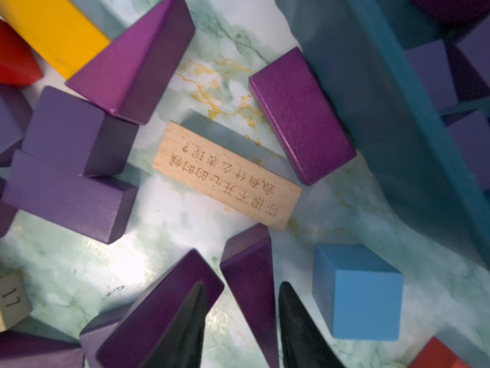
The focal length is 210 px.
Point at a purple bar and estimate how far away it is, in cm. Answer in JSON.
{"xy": [284, 87], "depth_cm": 10.8}
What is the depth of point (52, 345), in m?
0.124
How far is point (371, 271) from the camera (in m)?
0.096
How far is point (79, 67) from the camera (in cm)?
10.6
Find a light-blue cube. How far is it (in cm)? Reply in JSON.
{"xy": [356, 281], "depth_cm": 9.6}
